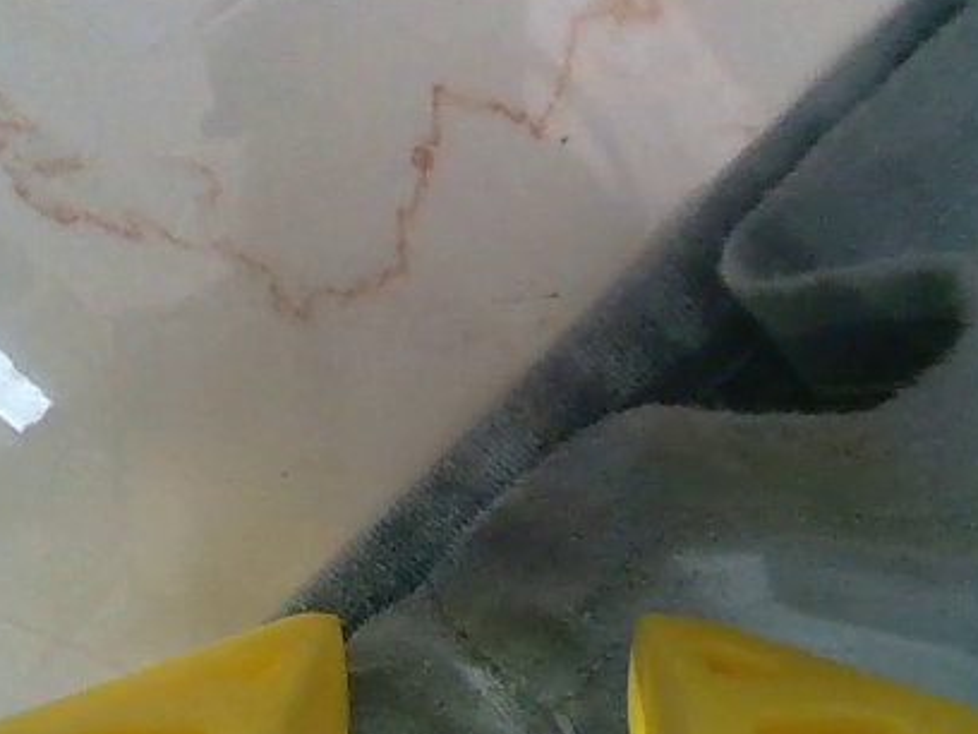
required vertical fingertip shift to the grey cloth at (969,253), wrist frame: 3.7 cm up
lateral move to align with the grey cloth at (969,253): 4.7 cm right
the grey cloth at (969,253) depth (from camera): 9.1 cm
